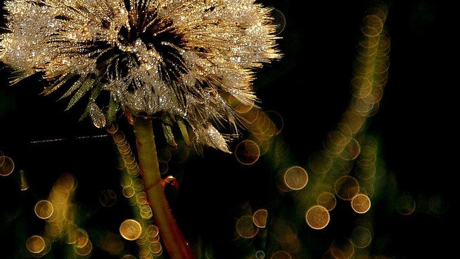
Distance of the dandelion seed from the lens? It's about 0.099 m away.
